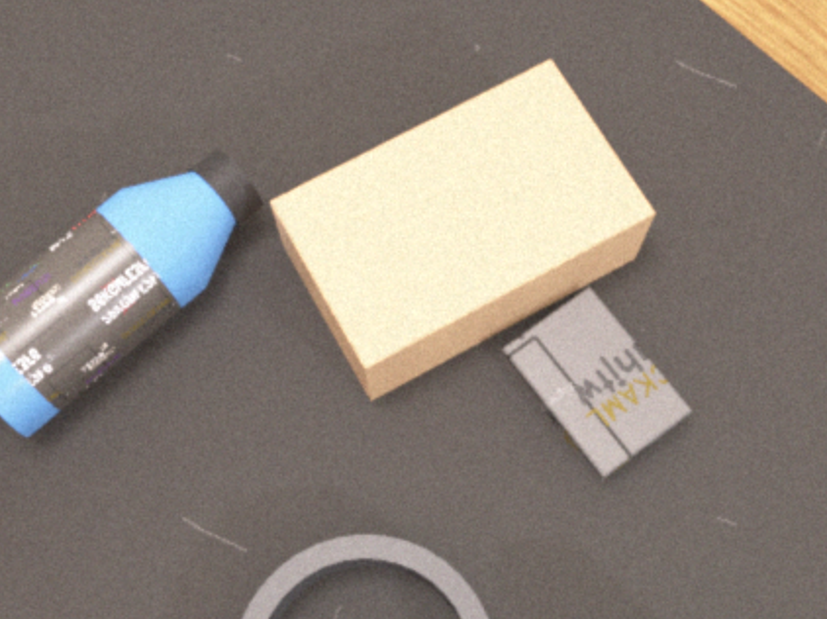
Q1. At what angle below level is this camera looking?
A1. 71 deg

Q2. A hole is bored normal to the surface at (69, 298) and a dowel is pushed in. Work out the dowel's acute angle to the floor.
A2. 77 deg

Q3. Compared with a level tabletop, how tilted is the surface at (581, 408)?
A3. 0 deg

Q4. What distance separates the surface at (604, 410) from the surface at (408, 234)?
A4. 100 mm

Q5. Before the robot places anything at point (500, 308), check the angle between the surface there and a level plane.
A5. 90 deg

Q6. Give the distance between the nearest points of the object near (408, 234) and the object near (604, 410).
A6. 4 mm

